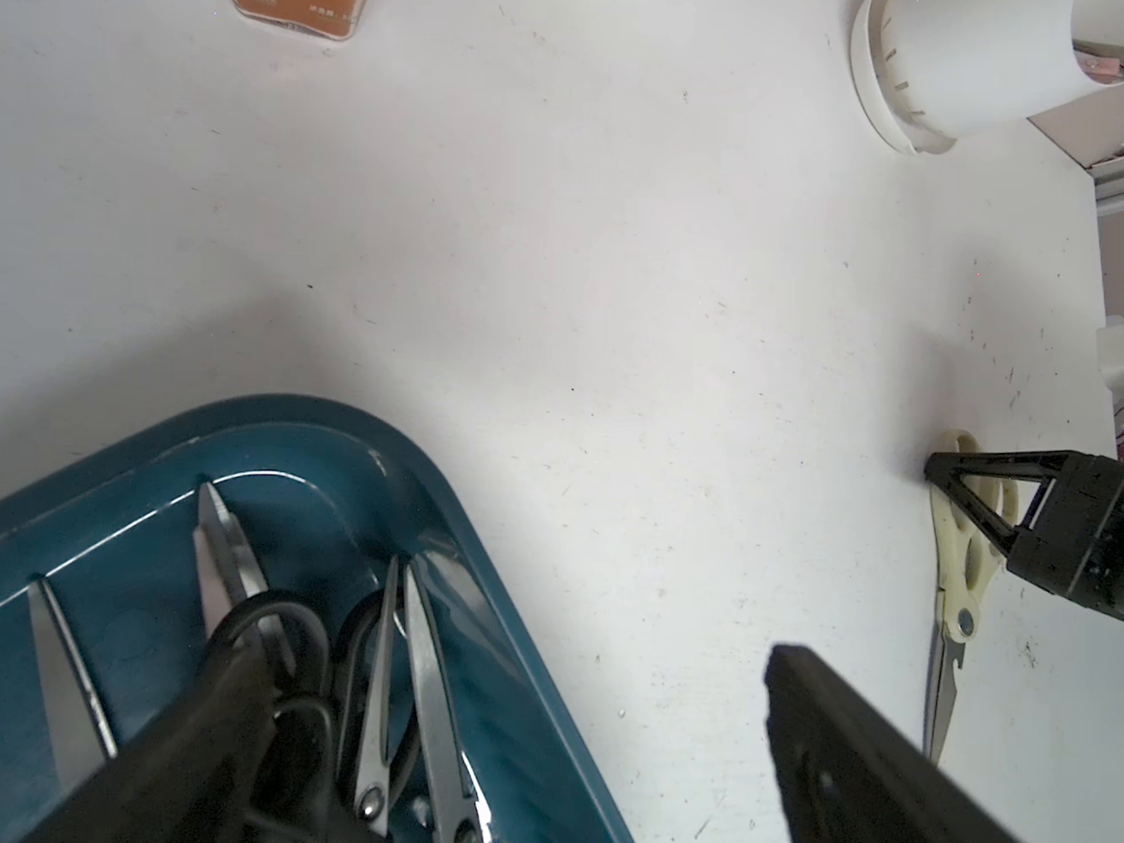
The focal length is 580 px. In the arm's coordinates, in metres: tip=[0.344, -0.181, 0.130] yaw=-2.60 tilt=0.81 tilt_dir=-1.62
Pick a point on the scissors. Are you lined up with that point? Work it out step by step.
Scissors: at (970, 559)
Spot straight below the gripper: (349, 560)
Error right in the picture ≈ 0.398 m
Error up in the picture ≈ -0.034 m
Picture right, in the arm's axes = (cos(yaw), sin(yaw)) = (cos(-2.60), sin(-2.60)) = (-0.857, -0.516)
Picture up, in the arm's axes = (-sin(yaw), cos(yaw)) = (0.516, -0.857)
Move = error right · picture right + error up · picture up = 0.398 · (-0.857, -0.516) + (-0.034) · (0.516, -0.857) = (-0.359, -0.176) m
Target = tip + move = (0.344, -0.181) + (-0.359, -0.176) = (-0.015, -0.357) m
Distance to move = √((-0.359)² + (-0.176)²) = 0.400 m
Lined up (within 0.02 m)? 0.400 ≥ 0.02, so no
